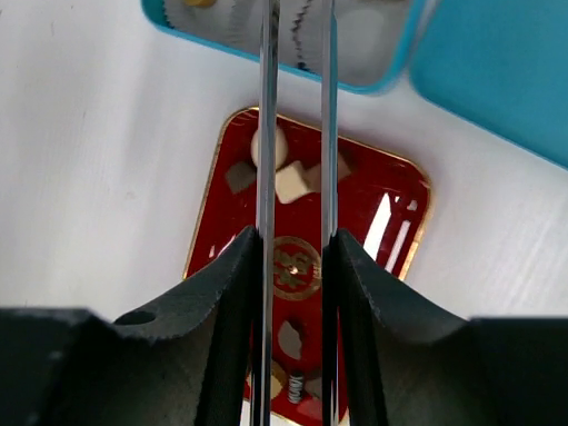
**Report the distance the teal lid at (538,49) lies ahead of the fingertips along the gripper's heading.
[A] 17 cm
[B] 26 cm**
A

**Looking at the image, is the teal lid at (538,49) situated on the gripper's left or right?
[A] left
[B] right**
B

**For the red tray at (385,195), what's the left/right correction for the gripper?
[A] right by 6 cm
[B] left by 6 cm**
A

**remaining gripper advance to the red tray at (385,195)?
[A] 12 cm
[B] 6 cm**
A

